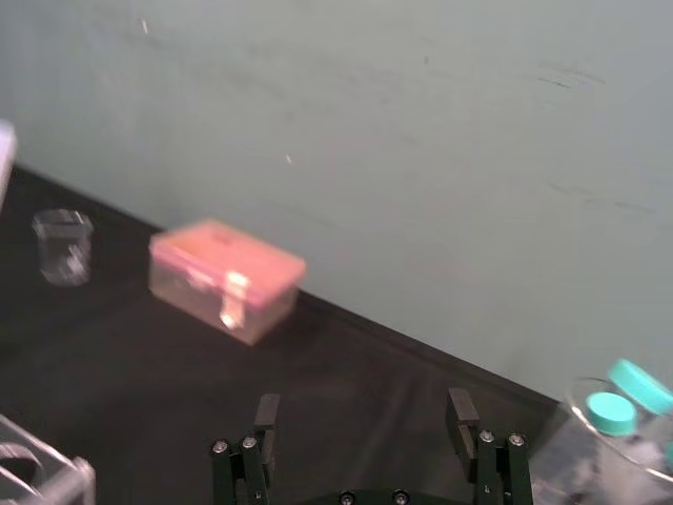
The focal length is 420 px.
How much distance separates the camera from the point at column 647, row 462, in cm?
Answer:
22.4 cm
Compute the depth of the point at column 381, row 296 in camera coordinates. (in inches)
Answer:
29.0 in
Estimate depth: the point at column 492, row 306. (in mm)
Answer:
670 mm
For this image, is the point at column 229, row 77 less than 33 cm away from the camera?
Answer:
no
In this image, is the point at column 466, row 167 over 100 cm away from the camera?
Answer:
no
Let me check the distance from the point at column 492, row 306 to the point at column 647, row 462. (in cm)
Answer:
45.5 cm
